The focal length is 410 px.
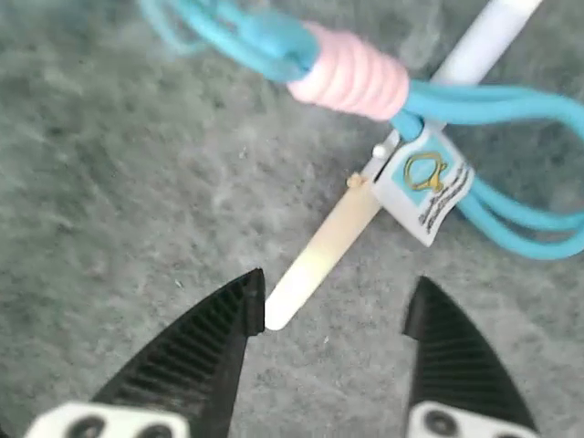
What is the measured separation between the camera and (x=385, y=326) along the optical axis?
0.535ft

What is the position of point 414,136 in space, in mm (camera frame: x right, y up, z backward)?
(33, 24, -118)

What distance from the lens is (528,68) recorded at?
0.416 ft

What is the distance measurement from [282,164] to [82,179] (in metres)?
0.069

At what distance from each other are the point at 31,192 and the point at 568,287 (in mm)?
198

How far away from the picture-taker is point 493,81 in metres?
0.128

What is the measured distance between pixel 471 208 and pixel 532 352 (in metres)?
0.072

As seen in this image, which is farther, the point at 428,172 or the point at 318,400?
the point at 318,400

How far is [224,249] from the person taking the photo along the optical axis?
0.152 meters

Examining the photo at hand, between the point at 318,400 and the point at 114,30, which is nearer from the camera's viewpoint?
the point at 114,30

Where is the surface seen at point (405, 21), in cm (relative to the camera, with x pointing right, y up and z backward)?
(3.1, 5.9, -12.3)

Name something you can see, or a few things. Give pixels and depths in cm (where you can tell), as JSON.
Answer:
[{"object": "cream pen", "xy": [319, 256], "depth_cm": 14.6}, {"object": "blue cord", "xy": [511, 101]}]

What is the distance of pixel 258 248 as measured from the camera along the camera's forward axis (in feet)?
0.496

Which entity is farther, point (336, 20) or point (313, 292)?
point (313, 292)

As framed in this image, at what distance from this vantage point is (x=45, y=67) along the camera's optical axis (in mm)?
130

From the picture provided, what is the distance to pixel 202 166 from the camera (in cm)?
14.0

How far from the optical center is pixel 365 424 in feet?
0.603

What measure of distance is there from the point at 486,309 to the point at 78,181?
15.7cm
